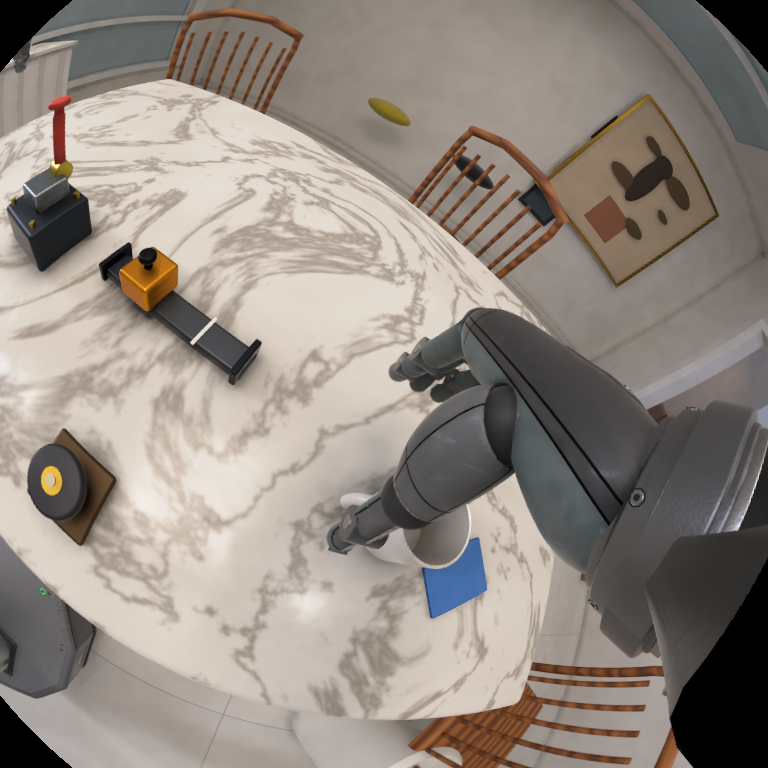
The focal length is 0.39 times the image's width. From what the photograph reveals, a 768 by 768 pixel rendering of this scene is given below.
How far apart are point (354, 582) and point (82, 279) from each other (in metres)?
0.446

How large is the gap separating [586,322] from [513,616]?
11.172 ft

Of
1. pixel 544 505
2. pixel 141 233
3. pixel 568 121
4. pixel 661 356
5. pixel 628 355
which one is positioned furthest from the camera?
pixel 628 355

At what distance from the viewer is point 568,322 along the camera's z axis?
2892 mm

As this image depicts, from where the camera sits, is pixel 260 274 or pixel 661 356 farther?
pixel 661 356

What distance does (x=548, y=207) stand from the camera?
2.076 meters

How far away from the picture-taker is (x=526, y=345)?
9.0cm

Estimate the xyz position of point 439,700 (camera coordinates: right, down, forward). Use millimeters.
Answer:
(68, 390, 213)

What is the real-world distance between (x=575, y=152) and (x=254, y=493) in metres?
2.988

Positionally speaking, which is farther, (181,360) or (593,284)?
(593,284)

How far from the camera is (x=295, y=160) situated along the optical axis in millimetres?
496

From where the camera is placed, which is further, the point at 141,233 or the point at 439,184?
the point at 439,184

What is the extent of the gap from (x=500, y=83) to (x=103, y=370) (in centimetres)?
298.2

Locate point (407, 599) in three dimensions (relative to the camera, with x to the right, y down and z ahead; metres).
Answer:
(0.026, 0.235, 0.266)

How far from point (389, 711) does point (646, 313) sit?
3817mm

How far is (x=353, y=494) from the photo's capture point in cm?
23.4

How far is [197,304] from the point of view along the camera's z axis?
0.906 feet

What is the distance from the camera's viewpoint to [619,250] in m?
2.018

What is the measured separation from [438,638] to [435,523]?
0.155 metres

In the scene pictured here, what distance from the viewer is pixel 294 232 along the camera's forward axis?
40.1cm

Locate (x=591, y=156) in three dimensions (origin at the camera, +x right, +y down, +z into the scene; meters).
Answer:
(1.737, -1.904, 1.537)

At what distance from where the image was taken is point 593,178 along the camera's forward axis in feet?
5.486

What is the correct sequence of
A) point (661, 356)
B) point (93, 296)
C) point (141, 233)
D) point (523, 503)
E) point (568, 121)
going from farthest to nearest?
point (661, 356), point (568, 121), point (523, 503), point (141, 233), point (93, 296)
